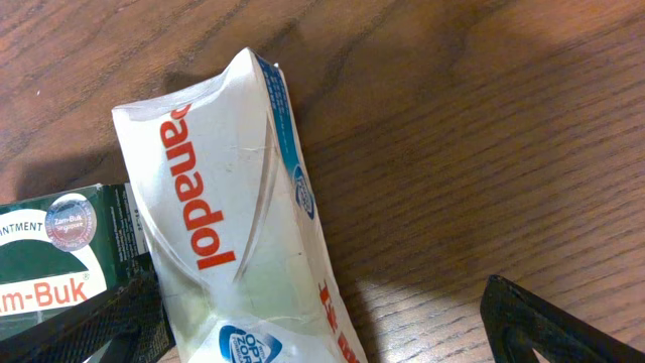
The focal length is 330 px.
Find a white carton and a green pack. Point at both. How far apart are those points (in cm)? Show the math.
White carton: at (256, 309), depth ≈ 8.7 cm
Green pack: at (73, 242), depth ≈ 9.9 cm
Offset in the image plane ≈ 6.1 cm
Depth offset = 9.9 − 8.7 = 1.2 cm
Straight-line distance = √(offset in the image plane² + depth offset²) = √(6.1² + 1.2²) = 6.2 cm
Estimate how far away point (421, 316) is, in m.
0.11
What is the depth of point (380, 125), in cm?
10.7
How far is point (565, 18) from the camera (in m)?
0.10
